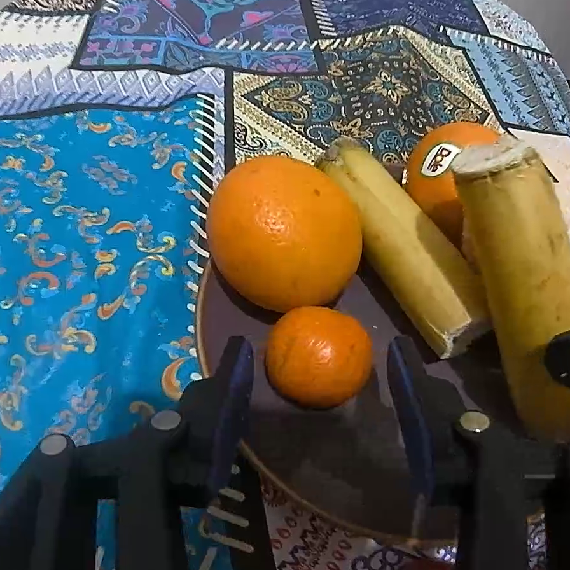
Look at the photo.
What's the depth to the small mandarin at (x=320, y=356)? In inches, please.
4.5 inches
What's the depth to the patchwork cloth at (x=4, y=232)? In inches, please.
5.7 inches
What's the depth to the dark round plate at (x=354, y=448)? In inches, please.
5.0 inches
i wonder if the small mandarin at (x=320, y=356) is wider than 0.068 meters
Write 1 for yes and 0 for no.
0
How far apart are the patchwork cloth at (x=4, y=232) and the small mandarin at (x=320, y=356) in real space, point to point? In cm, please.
16.3 centimeters
